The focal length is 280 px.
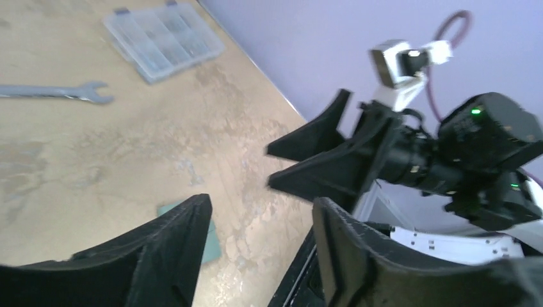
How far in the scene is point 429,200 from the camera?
743 mm

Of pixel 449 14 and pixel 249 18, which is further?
pixel 249 18

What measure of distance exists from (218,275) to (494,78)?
61.5cm

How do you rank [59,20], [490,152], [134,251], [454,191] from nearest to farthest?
[134,251], [490,152], [454,191], [59,20]

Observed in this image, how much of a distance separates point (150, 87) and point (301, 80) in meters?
0.375

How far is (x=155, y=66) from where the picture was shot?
52.4 cm

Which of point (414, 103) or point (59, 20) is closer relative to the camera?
point (59, 20)

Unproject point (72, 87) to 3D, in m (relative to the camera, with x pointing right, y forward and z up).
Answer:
(-0.332, 0.447, 0.109)

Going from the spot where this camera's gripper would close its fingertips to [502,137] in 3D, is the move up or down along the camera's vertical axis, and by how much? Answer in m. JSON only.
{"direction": "up", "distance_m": 0.039}

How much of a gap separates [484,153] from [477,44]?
370 mm

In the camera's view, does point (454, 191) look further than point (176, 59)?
No

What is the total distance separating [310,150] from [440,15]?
396 mm

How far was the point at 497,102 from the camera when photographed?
240 millimetres

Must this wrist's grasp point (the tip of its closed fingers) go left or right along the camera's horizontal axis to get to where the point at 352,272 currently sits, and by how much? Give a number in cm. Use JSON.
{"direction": "right", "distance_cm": 2.9}

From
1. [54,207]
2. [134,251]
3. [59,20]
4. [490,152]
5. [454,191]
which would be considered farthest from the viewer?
[59,20]

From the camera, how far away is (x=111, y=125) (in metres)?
0.461

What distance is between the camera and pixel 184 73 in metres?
0.590

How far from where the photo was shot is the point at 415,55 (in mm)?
242

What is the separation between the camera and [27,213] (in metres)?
0.357

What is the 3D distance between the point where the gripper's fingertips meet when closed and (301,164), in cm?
11.1

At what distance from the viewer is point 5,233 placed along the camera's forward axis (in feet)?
1.108

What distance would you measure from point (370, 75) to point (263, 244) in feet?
1.446

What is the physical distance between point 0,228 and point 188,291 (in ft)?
1.255

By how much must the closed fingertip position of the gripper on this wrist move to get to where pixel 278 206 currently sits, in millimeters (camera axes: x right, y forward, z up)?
(15, 442, -87)

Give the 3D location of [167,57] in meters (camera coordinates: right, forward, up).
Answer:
(-0.213, 0.544, 0.193)

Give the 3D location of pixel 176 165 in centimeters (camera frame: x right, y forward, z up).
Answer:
(-17.8, 49.8, -2.0)

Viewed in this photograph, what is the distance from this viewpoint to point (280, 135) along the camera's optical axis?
680 mm
